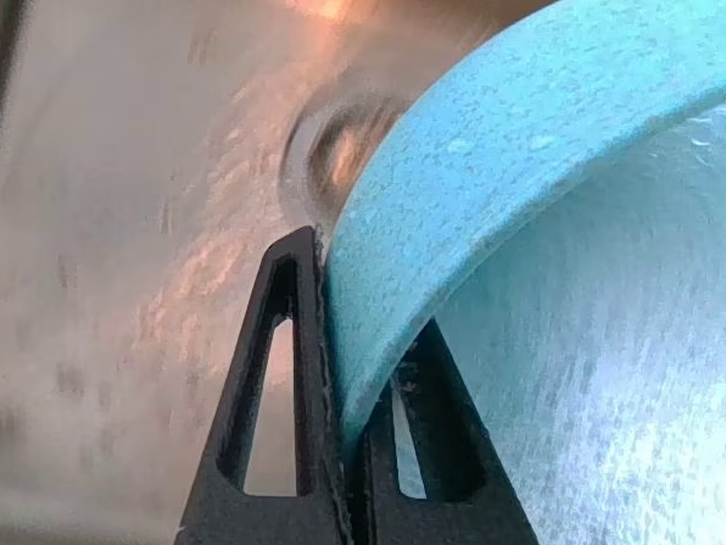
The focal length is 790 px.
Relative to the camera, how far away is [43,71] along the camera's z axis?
43.9cm

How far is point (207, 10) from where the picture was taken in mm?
463

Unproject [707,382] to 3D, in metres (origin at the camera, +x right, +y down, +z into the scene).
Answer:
(0.073, 0.024, 0.182)

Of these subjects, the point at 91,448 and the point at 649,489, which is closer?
the point at 649,489

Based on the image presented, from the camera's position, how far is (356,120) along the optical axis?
0.503m

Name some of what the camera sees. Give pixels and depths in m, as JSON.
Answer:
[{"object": "light blue bowl", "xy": [697, 331], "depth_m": 0.179}]

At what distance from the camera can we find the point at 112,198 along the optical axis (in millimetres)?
463

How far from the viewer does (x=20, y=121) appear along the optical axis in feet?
1.437

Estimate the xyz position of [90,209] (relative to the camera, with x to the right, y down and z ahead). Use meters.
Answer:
(-0.164, -0.038, 0.459)

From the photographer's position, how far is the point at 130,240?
1.543 ft

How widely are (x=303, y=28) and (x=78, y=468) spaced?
1.005ft

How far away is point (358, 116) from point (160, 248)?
5.85 inches

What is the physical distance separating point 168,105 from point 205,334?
14.3 cm

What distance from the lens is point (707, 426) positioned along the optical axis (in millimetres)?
183

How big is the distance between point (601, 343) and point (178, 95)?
1.155ft

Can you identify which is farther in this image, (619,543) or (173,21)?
(173,21)

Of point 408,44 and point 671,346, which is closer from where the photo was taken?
point 671,346

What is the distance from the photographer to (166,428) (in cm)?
49.2
